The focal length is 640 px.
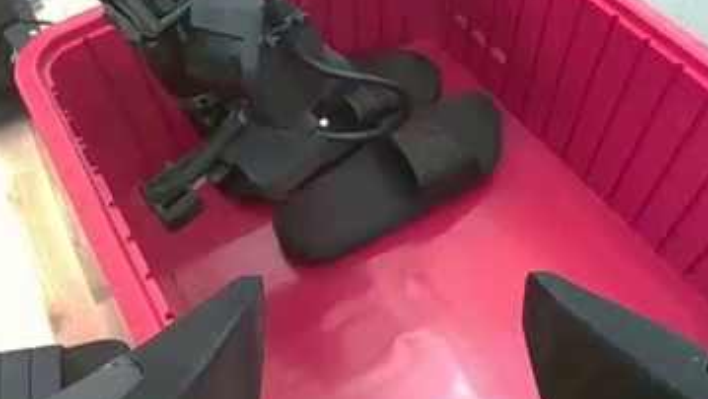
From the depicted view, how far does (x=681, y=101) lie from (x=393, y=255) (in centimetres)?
27.8

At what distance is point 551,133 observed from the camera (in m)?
0.651

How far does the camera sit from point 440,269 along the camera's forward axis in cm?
60.6

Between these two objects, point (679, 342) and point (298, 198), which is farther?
point (298, 198)

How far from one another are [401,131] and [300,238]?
0.140 m

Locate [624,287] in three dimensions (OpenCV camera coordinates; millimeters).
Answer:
(245, 80, 588)

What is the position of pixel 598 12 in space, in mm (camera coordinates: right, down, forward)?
(197, -151, 516)

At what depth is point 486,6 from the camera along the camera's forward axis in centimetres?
64.1

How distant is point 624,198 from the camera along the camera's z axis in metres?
0.602

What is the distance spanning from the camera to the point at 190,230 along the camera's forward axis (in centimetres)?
63.3

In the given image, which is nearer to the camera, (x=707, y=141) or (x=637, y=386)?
(x=637, y=386)

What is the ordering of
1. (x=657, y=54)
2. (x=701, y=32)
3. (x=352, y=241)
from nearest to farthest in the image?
(x=657, y=54), (x=352, y=241), (x=701, y=32)

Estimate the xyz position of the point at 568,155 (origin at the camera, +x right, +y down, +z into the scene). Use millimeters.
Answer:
(215, -45, 643)

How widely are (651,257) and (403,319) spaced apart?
0.782 feet

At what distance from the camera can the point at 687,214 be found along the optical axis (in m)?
0.543

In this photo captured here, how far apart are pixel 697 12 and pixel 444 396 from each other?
227.7 centimetres

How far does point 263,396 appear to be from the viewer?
544 mm

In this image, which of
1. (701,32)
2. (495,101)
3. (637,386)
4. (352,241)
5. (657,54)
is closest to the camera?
(637,386)

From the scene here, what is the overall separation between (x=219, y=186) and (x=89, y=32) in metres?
0.205

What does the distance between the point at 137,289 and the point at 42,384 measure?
0.182m

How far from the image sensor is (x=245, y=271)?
0.608 meters

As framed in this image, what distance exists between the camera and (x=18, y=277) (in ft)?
1.980

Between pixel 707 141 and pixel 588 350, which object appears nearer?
pixel 588 350
